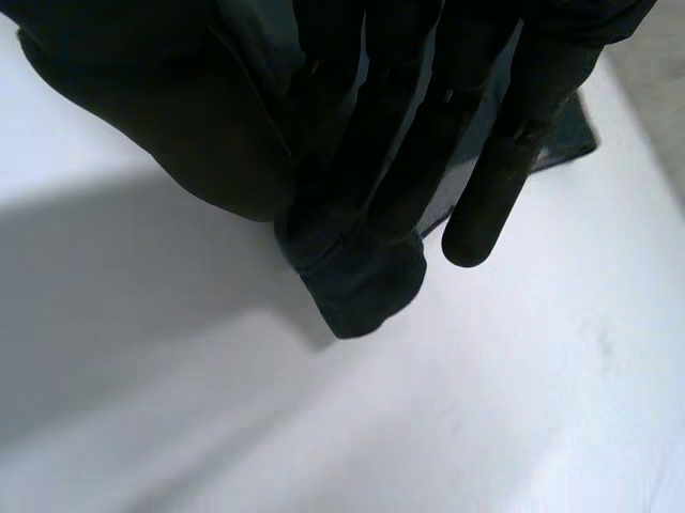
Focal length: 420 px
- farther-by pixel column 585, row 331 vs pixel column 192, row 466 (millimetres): 183
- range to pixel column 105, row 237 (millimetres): 158
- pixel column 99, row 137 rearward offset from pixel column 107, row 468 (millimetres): 31
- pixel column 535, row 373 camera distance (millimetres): 281
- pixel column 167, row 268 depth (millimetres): 168
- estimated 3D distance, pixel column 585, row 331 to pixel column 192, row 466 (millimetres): 310
